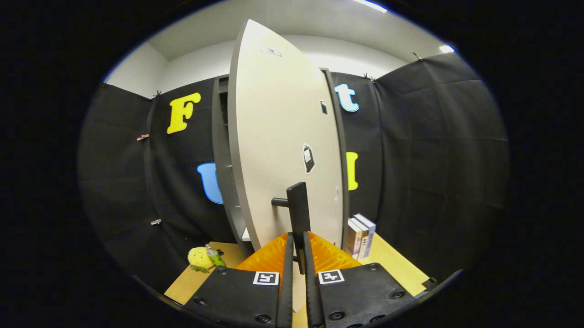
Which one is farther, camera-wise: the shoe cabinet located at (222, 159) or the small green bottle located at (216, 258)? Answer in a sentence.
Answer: The small green bottle is further away.
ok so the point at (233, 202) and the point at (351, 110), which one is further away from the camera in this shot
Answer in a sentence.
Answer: My answer is the point at (351, 110).
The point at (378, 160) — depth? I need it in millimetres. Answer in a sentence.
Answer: The depth is 1083 mm.
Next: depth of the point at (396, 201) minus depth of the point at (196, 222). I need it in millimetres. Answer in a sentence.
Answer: It's 228 mm farther away.
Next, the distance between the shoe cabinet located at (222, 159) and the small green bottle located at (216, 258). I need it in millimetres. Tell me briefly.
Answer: 546 mm or so.
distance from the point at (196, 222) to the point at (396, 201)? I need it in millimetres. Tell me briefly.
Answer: About 1527 mm.
